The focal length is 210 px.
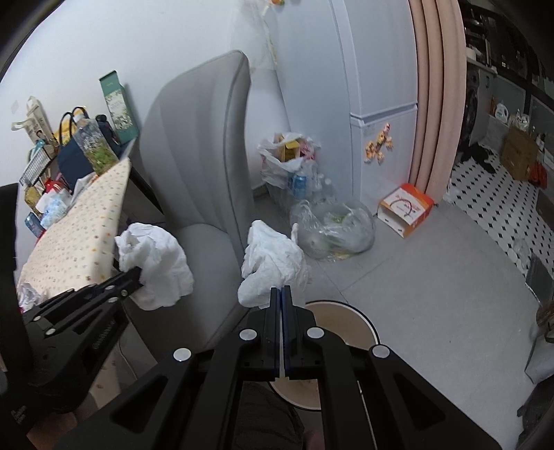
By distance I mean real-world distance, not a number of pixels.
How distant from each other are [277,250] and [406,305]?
2.819ft

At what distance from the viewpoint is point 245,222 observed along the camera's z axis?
0.365 meters

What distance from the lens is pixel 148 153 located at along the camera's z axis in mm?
518

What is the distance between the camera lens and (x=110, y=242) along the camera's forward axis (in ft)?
0.892

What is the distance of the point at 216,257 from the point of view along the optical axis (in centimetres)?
56.0

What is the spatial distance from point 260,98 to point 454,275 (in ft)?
4.307

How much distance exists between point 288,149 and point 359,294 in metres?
0.760

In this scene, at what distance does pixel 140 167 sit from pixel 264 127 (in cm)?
69.2

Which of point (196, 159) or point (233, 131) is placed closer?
point (233, 131)

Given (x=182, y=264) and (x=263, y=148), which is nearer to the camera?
(x=182, y=264)

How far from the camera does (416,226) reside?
0.942 meters

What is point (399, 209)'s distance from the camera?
928mm

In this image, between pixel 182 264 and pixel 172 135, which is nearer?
pixel 182 264

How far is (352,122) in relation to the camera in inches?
26.13

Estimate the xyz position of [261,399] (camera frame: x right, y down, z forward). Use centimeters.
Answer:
(-2.7, 28.9, 30.0)

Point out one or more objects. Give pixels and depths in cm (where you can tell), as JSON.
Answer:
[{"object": "orange-white box", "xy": [405, 208], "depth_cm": 92.5}, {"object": "clear plastic bag", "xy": [332, 228]}, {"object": "fridge", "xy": [377, 104], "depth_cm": 60.4}, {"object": "pink curtain", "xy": [436, 97]}]

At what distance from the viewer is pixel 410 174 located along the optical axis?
1005 millimetres

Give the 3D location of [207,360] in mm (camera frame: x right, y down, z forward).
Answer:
(-27, 47, 69)
